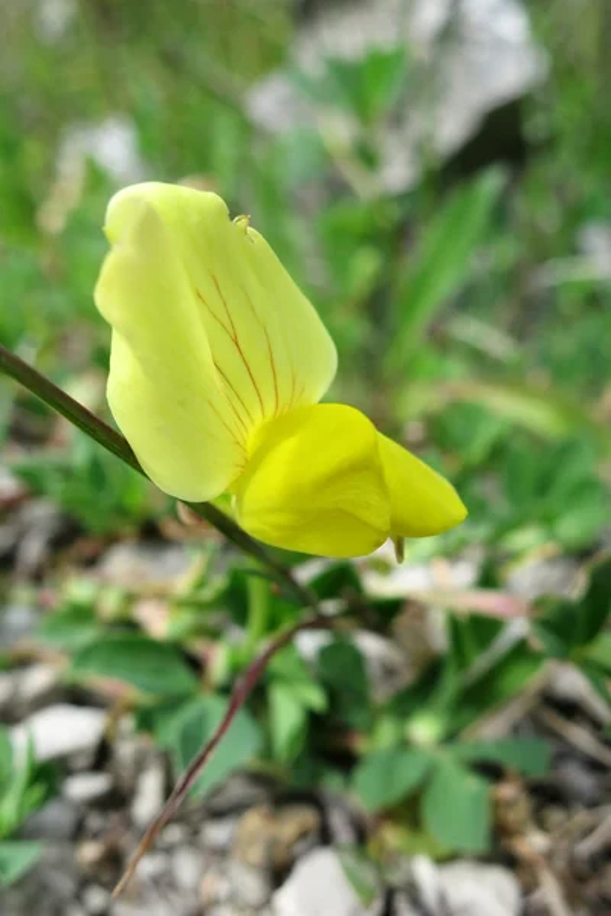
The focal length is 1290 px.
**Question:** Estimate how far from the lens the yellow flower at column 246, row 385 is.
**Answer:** about 8.7 centimeters

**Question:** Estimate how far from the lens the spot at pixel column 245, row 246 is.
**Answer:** about 8.3 centimeters

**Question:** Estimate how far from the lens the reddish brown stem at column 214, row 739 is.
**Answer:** about 8.8 centimeters

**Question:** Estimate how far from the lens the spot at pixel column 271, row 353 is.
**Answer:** about 8.7 centimeters

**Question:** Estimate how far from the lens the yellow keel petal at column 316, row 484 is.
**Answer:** about 8.4 centimeters

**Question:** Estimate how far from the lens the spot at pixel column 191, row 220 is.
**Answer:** about 8.0 centimeters

